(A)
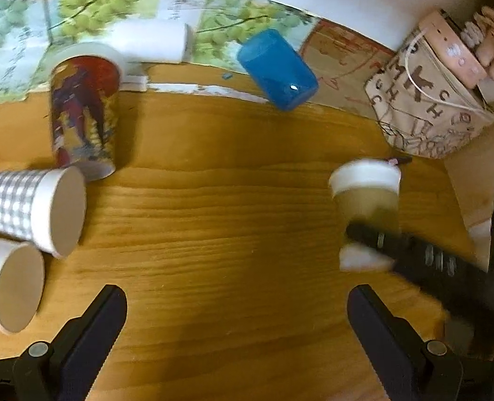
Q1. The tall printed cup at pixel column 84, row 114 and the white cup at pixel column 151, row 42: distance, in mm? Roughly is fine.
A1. Approx. 148 mm.

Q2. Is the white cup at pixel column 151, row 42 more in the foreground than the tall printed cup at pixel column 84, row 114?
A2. No.

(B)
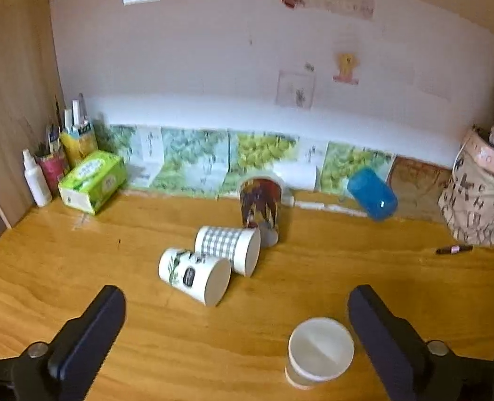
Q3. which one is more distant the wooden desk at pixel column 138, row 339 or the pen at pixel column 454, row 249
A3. The pen.

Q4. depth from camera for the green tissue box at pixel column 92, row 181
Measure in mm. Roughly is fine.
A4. Approx. 491 mm.

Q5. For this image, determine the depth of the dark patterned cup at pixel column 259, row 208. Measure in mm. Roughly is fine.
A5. Approx. 457 mm.

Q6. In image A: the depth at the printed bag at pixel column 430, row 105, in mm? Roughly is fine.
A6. Approx. 341 mm.

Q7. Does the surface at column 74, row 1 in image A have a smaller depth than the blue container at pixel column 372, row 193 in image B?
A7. Yes.

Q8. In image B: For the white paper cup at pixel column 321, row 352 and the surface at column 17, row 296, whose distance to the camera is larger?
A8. The surface at column 17, row 296.

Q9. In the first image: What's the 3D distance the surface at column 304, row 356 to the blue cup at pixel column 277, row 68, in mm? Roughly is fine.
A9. Approx. 326 mm.

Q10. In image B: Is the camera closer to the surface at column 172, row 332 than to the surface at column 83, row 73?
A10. Yes.

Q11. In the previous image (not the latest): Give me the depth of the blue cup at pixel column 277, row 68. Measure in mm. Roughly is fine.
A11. Approx. 331 mm.

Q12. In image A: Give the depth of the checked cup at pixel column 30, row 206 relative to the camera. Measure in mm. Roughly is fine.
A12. Approx. 159 mm.

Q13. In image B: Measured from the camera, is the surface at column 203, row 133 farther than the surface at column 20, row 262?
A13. Yes.

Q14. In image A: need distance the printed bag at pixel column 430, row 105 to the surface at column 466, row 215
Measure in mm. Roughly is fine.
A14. Approx. 252 mm.

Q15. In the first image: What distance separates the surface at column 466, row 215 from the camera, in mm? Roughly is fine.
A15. Approx. 445 mm.

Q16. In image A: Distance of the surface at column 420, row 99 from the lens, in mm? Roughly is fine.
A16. Approx. 352 mm.

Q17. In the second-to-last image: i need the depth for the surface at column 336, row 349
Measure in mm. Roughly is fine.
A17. Approx. 263 mm.

